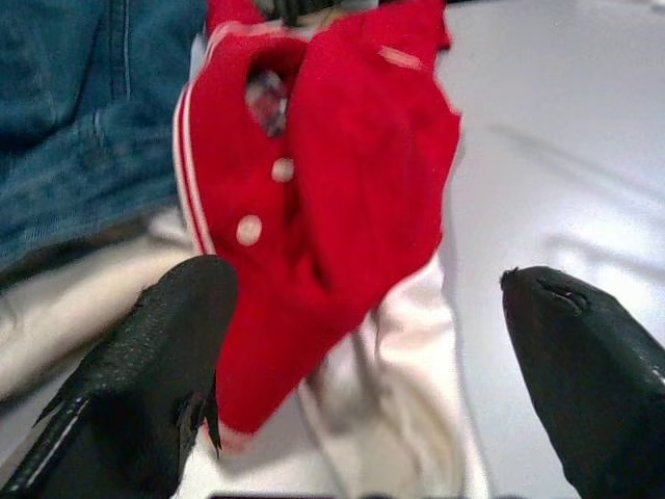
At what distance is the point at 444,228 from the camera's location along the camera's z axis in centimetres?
22.5

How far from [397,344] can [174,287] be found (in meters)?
0.088

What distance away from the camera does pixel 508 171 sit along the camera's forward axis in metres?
0.272

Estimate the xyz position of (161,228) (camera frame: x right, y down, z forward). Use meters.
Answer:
(-0.069, -0.008, 0.169)

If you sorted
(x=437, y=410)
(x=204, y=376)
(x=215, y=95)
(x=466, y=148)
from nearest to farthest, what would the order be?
(x=204, y=376) → (x=437, y=410) → (x=215, y=95) → (x=466, y=148)

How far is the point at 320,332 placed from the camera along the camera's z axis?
0.138 m

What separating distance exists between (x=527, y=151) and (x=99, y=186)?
263mm

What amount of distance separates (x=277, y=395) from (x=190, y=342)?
72 mm

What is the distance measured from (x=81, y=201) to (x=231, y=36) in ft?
0.416

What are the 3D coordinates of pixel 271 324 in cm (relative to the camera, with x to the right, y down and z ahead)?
(-2.1, 2.6, 14.0)

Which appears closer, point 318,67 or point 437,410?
point 437,410

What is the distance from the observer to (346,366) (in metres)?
0.146

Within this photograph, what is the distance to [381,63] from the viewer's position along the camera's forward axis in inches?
11.68

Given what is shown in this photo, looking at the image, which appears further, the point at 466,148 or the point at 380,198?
the point at 466,148

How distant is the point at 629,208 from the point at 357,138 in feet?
0.553

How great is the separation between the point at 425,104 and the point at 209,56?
0.147 meters

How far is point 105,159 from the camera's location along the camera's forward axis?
6.61 inches

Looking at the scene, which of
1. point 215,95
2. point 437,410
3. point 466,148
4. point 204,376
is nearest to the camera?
point 204,376

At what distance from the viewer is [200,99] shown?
0.583 feet

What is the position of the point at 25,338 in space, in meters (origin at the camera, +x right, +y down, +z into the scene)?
(-0.107, 0.032, 0.146)

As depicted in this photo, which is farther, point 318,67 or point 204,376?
point 318,67

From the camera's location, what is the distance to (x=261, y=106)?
21.4cm

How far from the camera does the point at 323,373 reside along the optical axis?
0.147 meters
